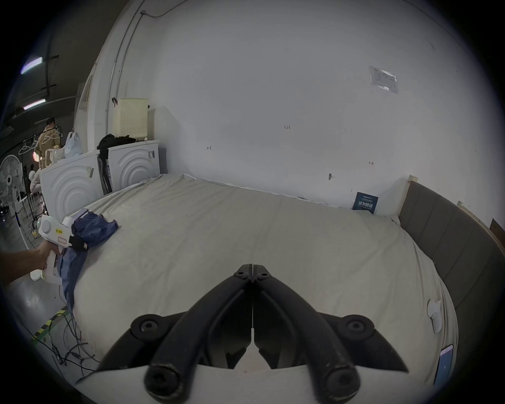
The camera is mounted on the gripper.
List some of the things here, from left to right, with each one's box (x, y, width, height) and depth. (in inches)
1. white washing machine: [108, 140, 52, 51], 39.6 in
2. dark blue book: [352, 192, 26, 22], 34.7 in

